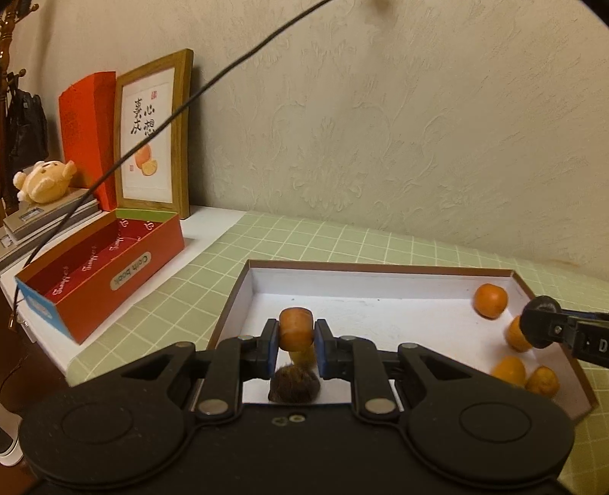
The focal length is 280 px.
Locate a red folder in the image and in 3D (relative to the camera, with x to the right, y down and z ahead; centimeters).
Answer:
(90, 133), at (-52.0, -30.9, 51.3)

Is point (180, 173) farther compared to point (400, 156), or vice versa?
point (180, 173)

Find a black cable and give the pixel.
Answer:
[189,102]

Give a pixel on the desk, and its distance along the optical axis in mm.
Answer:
(213, 221), 517 mm

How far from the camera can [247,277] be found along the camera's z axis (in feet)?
0.99

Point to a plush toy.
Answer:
(46, 181)

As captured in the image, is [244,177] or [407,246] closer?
[407,246]

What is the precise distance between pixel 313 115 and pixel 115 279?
0.39m

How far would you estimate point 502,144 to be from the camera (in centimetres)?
34.2

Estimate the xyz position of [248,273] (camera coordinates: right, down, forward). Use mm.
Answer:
(-55, 17, 310)

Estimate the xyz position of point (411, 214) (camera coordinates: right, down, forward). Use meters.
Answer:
(0.194, -0.076, 0.461)

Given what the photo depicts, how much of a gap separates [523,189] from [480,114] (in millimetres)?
146

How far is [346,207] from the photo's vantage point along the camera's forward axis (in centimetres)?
50.0

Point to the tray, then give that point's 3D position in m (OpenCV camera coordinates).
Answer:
[381,276], at (0.090, 0.020, 0.303)

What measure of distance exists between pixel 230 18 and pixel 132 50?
30.0 centimetres

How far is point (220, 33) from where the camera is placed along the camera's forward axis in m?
0.40

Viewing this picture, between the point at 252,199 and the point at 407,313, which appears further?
the point at 252,199

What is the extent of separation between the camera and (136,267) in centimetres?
32.8

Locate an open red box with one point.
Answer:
(103, 267)

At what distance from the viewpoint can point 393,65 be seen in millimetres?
350

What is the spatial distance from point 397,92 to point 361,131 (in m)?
0.09

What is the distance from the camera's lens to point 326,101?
0.42 m

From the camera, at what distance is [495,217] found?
402mm
